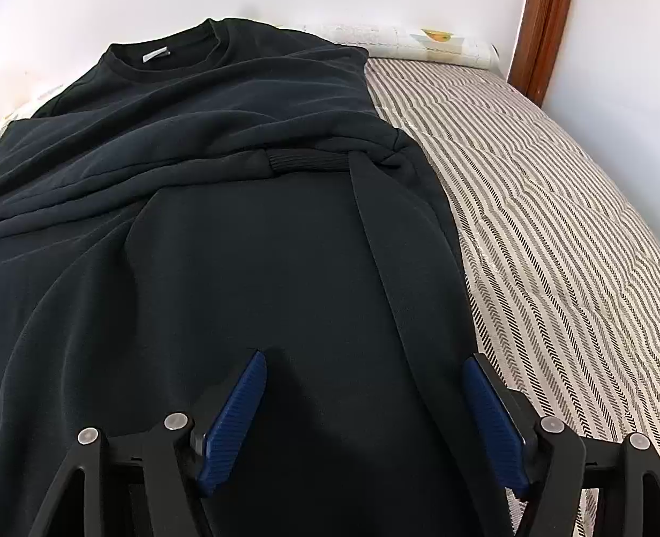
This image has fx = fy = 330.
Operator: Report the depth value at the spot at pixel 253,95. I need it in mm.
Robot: 215 mm
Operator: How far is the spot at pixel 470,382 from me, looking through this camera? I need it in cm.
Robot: 9.6 cm
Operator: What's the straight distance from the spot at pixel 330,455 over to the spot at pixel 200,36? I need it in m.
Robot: 0.454 m
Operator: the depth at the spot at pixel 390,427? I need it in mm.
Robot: 97 mm
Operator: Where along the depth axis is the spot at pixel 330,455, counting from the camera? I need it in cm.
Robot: 9.2 cm
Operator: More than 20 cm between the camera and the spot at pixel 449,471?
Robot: no
